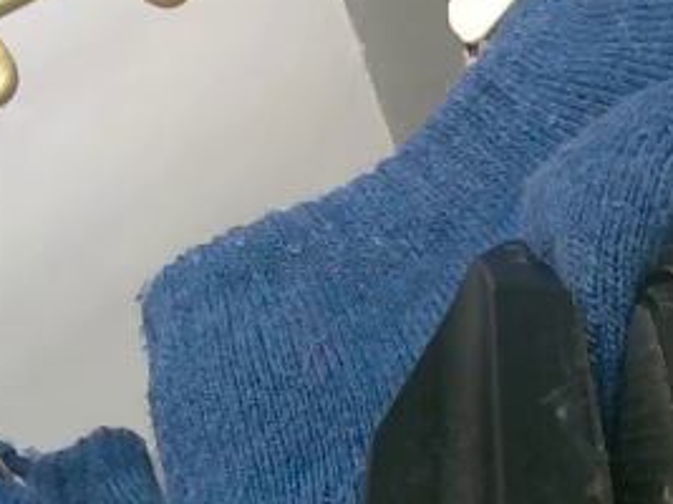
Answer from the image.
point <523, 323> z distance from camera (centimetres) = 7.5
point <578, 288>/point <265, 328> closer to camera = point <578, 288>
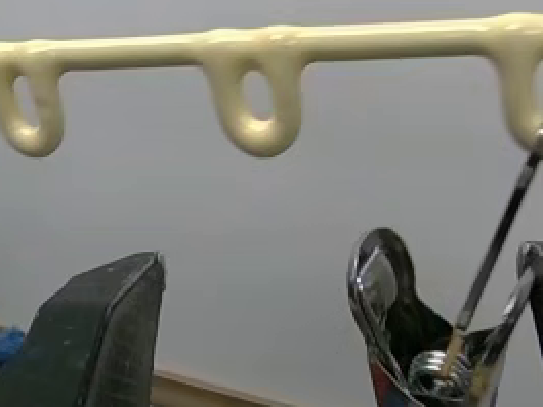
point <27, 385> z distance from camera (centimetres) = 7.1
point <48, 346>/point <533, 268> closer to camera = point <48, 346>
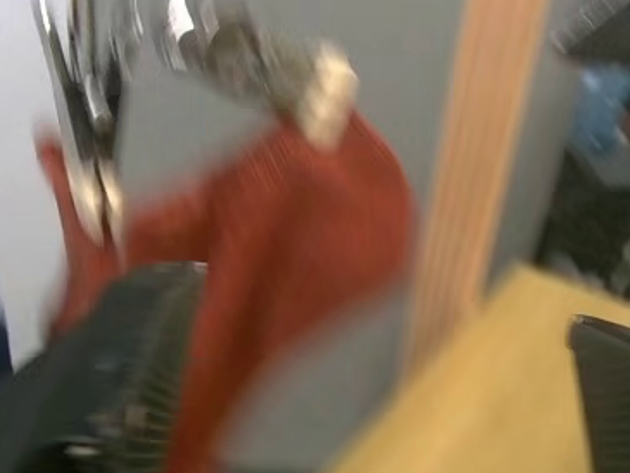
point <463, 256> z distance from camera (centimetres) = 55.5
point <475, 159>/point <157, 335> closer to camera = point <157, 335>
